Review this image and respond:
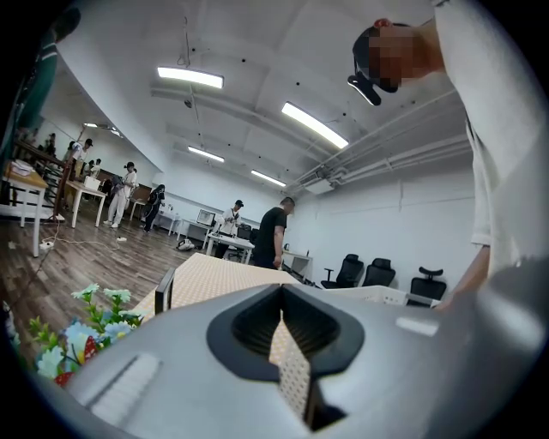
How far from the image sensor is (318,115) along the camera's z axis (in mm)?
2169

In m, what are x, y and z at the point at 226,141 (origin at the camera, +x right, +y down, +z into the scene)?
(-1.594, -2.447, 3.548)

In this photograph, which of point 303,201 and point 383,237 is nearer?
point 383,237

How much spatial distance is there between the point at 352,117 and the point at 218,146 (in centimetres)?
389.0

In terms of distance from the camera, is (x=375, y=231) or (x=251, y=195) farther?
(x=251, y=195)

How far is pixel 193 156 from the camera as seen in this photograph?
4197 millimetres

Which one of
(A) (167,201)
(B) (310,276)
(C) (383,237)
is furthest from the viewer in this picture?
(A) (167,201)

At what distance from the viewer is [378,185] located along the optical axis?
2.369 metres

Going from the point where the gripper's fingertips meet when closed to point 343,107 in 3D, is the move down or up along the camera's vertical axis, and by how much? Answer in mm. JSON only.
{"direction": "up", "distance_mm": 2143}

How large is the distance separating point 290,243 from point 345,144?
155.34 inches

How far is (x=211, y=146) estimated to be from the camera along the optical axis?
374.0 cm

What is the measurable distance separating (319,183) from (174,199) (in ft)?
16.870

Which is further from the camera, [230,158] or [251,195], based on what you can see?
[251,195]

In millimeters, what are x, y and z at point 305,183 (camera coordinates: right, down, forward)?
(881, -1096, 3817)

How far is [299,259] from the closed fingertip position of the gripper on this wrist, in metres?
4.316

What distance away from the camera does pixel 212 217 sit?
13.869 feet

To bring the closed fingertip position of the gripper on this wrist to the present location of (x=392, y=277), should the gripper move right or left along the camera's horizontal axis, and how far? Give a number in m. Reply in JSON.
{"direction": "right", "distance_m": 1.725}

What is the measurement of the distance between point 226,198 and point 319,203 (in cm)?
346.4

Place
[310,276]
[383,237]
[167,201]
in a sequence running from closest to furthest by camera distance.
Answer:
[383,237] < [310,276] < [167,201]

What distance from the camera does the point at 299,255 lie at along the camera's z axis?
11.194 ft

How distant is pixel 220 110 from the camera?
2.243m

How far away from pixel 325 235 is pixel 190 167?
17.636 feet

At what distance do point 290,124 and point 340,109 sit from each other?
3.805 ft

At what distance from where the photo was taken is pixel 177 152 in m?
4.053

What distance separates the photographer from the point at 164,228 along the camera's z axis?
3984 mm

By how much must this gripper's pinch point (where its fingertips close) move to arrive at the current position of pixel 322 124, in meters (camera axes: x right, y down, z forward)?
(0.676, -1.457, 1.507)

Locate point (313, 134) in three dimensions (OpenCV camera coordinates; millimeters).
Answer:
(859, -1994, 2664)
